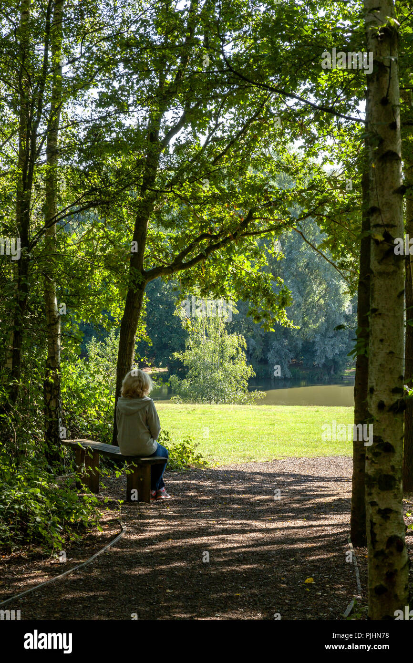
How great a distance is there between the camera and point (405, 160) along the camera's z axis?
1194 centimetres

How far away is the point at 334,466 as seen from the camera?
23.1 meters

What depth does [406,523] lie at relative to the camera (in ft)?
35.9

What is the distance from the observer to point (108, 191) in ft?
40.4

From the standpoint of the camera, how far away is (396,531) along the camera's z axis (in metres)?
5.52

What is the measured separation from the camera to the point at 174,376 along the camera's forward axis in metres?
55.3

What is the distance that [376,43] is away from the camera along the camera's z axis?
18.5 ft

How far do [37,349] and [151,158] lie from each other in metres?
2.89

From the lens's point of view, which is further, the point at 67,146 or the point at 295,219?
the point at 295,219

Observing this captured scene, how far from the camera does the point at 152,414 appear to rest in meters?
12.7

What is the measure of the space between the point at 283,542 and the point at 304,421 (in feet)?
86.8

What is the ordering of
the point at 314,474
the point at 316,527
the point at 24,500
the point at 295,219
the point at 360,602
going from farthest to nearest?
the point at 314,474 → the point at 295,219 → the point at 316,527 → the point at 24,500 → the point at 360,602

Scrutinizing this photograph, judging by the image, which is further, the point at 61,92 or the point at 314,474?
the point at 314,474

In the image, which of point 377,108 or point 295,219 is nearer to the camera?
point 377,108

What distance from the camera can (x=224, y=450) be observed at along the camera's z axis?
26.4 m

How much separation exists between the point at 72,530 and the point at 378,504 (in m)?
5.68

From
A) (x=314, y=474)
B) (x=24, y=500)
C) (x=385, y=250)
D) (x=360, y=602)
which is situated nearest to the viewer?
(x=385, y=250)

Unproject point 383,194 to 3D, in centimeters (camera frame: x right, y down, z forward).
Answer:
(91, -71, 555)

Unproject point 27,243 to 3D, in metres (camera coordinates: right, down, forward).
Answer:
(-2.01, -0.99, 12.12)

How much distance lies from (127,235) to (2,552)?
1199 centimetres

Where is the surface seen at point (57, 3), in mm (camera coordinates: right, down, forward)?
(-1927, -4239, 13945)

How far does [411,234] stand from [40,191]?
17.2 feet

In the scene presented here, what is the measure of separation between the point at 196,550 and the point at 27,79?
227 inches
